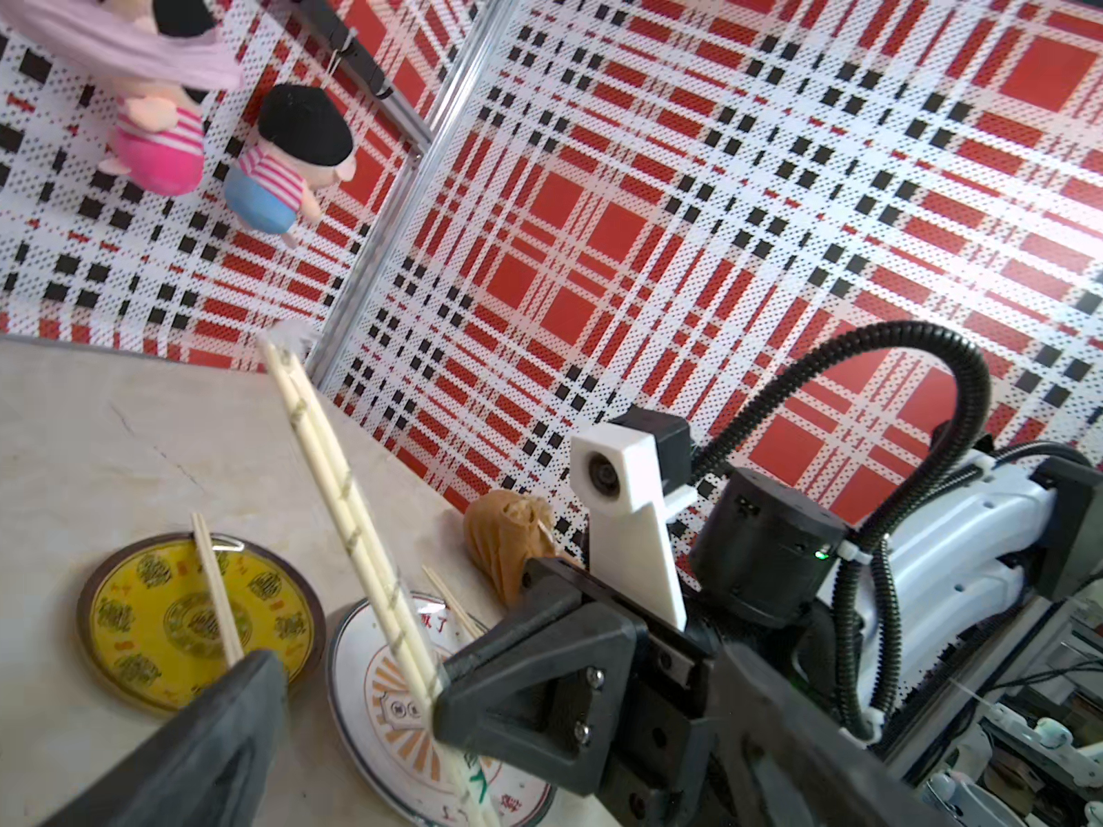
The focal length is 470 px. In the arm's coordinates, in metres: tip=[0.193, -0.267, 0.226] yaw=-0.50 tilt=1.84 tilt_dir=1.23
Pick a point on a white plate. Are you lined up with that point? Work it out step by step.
White plate: pixel (379, 719)
Spot straight below the gripper: below the image
Error right in the image ≈ 0.021 m
Error up in the image ≈ 0.208 m
Image right, in the arm's axes = (cos(yaw), sin(yaw)) = (cos(-0.50), sin(-0.50)) = (0.878, -0.479)
Image up, in the arm's axes = (-sin(yaw), cos(yaw)) = (0.479, 0.878)
Move = error right × image right + error up × image up = 0.021 × (0.878, -0.479) + 0.208 × (0.479, 0.878) = (0.118, 0.173) m
Target = tip + move = (0.193, -0.267) + (0.118, 0.173) = (0.311, -0.094) m
Distance to move = √(0.118² + 0.173²) = 0.209 m
Lined up (within 0.02 m)? 0.209 ≥ 0.02, so no
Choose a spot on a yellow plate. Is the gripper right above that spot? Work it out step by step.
Yellow plate: pixel (149, 632)
Spot straight below the gripper: below the image
Error right in the image ≈ -0.135 m
Error up in the image ≈ 0.180 m
Image right, in the arm's axes = (cos(yaw), sin(yaw)) = (cos(-0.50), sin(-0.50)) = (0.878, -0.479)
Image up, in the arm's axes = (-sin(yaw), cos(yaw)) = (0.479, 0.878)
Move = error right × image right + error up × image up = -0.135 × (0.878, -0.479) + 0.180 × (0.479, 0.878) = (-0.032, 0.223) m
Target = tip + move = (0.193, -0.267) + (-0.032, 0.223) = (0.161, -0.044) m
Distance to move = √((-0.032)² + 0.223²) = 0.225 m
Lined up (within 0.02 m)? 0.225 ≥ 0.02, so no
